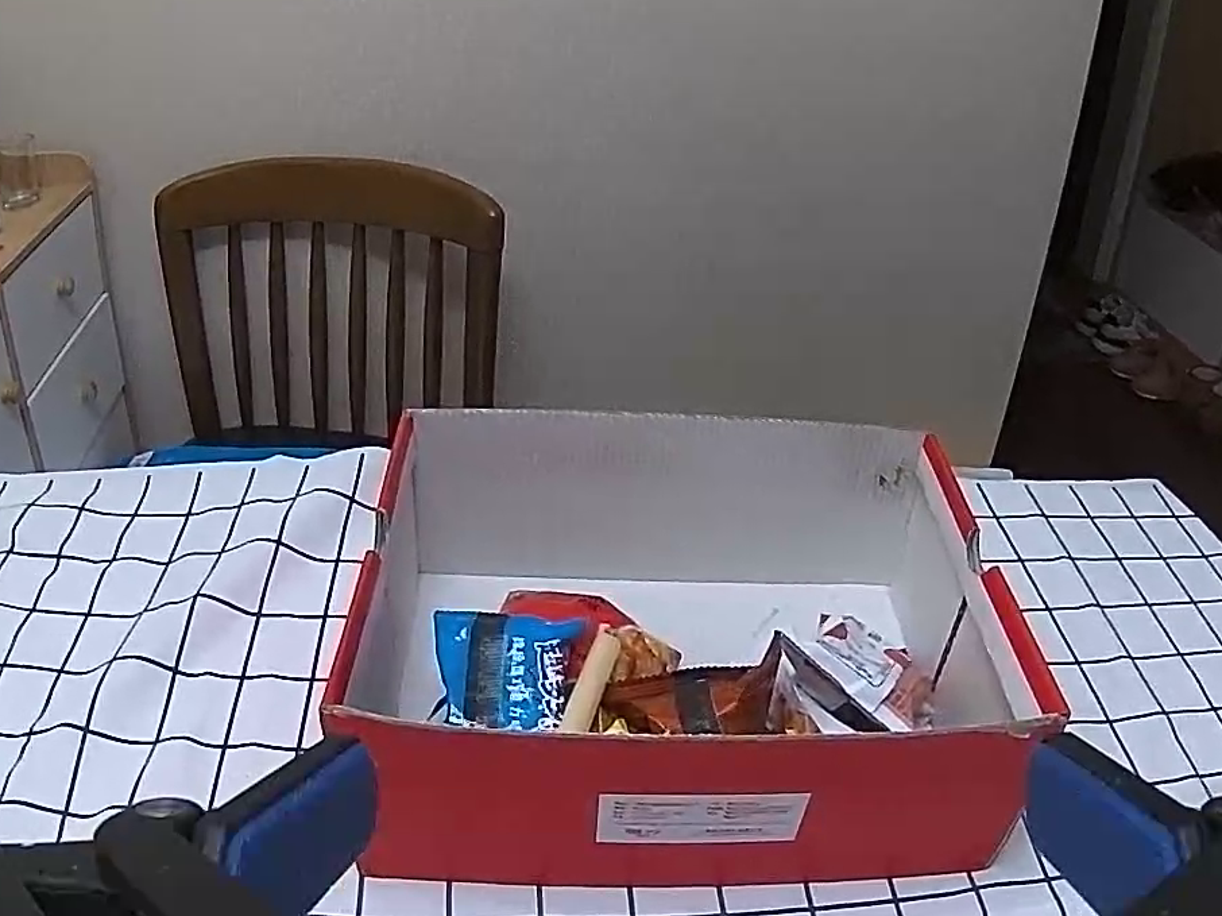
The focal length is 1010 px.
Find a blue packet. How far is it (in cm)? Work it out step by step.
Position in the image: (499, 664)
Edge pixels: (438, 666), (566, 677)
Size in pixels = √((566 − 438)² + (677 − 666)²) = 128 px
Actual size ≈ 5.5 cm
Distance = focal length × actual size ÷ size in pixels = 1010 × 5.5 ÷ 128 = 43.4 cm
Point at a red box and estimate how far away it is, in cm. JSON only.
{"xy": [724, 530], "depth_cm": 55.7}
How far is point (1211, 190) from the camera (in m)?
2.671
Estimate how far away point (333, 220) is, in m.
1.101
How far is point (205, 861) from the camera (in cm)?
7.9
